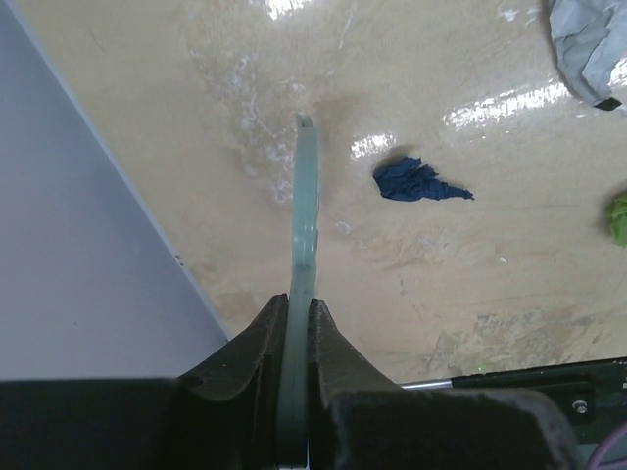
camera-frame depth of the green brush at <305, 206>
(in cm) 17 centimeters
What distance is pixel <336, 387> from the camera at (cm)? 7 centimeters
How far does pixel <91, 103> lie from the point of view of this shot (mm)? 301 millimeters
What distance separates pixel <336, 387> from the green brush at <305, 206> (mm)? 111 millimeters
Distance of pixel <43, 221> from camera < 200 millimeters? no
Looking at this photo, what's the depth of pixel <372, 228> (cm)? 33 centimeters
